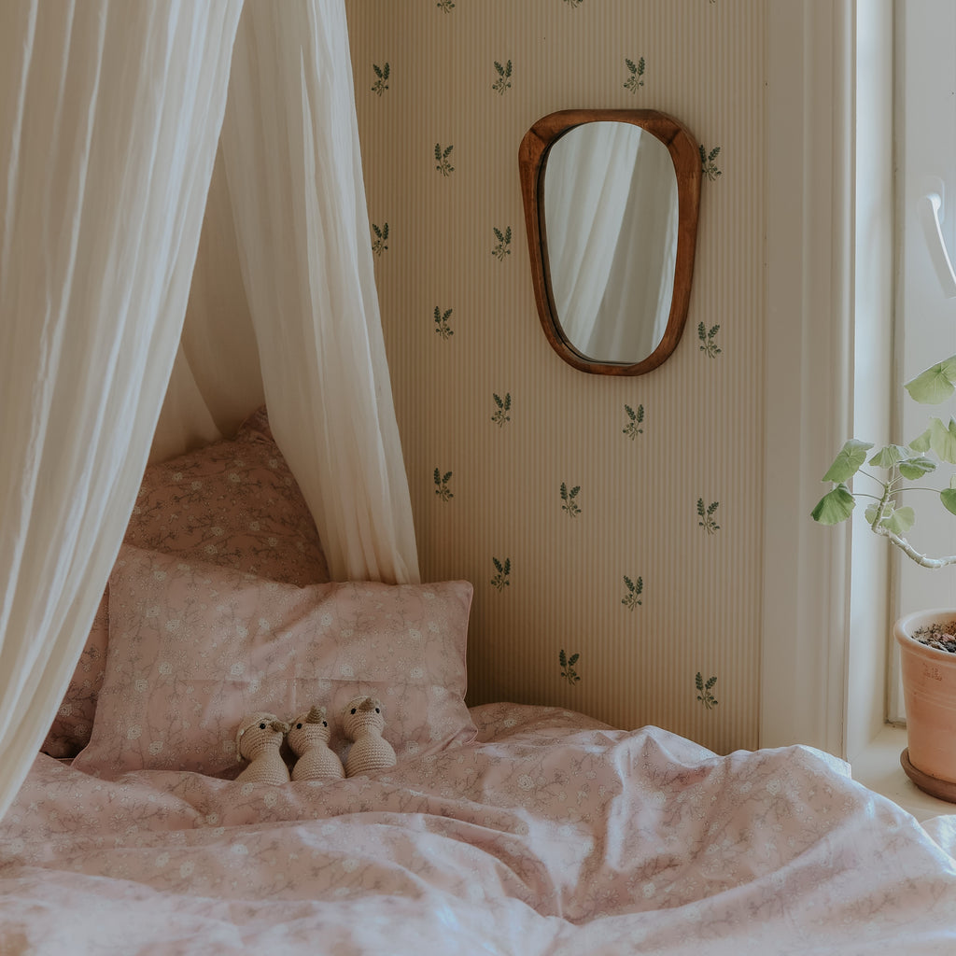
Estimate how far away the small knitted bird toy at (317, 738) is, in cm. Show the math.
Opposite edges: (315, 706), (315, 779)
Actual size: about 11.3 cm
Size in pixels = 779 - 706 = 73 px
Focal length: about 990 px
Depth = focal length * actual size / size in pixels = 990 * 11.3 / 73 = 153.2 cm
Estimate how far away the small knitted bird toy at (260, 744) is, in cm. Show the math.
Opposite edges: (263, 713), (263, 784)
Actual size: about 10.9 cm
Size in pixels = 784 - 713 = 71 px
Depth = focal length * actual size / size in pixels = 990 * 10.9 / 71 = 152.0 cm
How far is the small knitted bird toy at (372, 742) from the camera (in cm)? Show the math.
Opposite edges: (354, 700), (372, 770)
Actual size: about 11.4 cm
Size in pixels = sqrt((372 - 354)^2 + (770 - 700)^2) = 72 px
Depth = focal length * actual size / size in pixels = 990 * 11.4 / 72 = 156.8 cm
